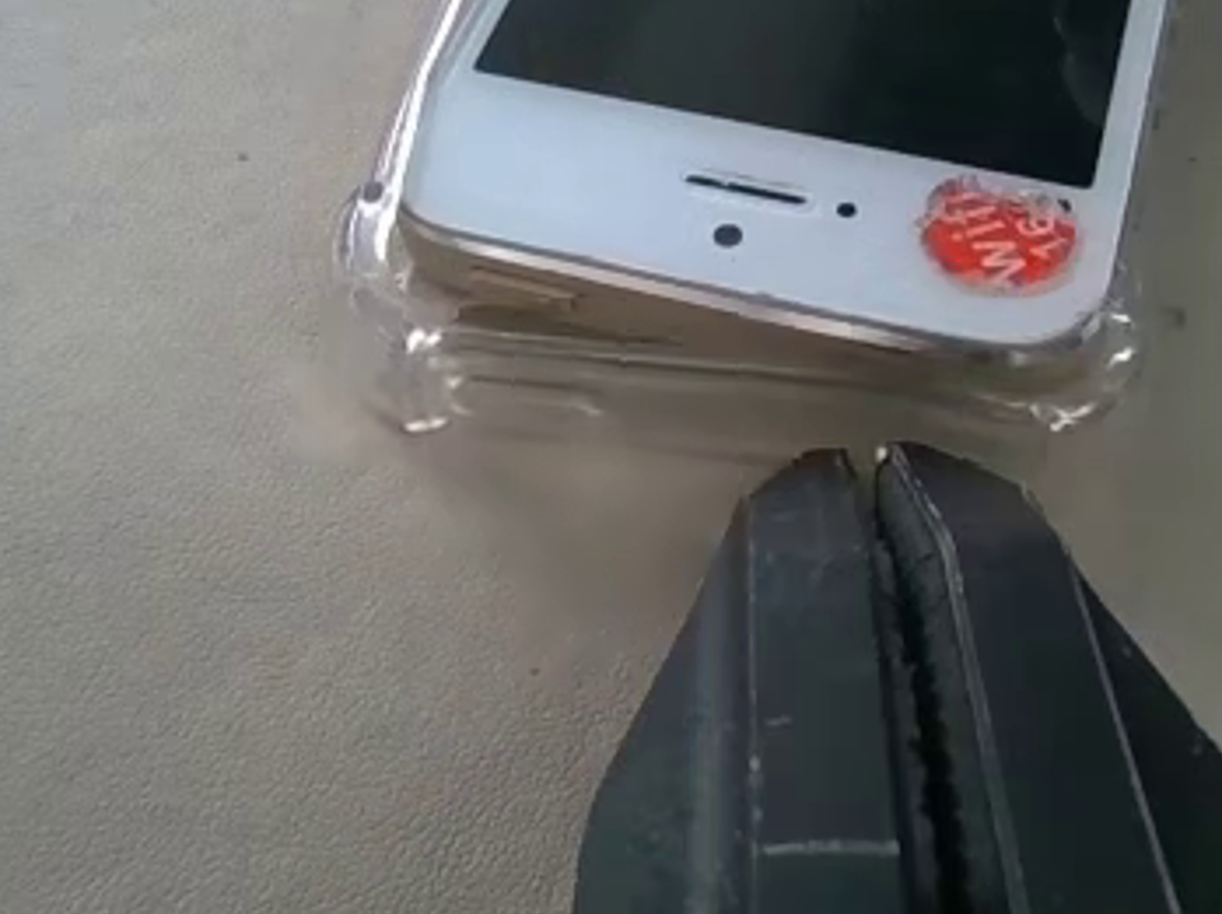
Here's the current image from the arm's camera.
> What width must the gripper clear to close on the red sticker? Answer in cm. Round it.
1 cm
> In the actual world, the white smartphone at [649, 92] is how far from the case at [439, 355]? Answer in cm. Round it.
3 cm
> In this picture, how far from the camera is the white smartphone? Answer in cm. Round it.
11 cm from the camera.
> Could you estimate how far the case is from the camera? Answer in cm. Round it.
Estimated at 11 cm.
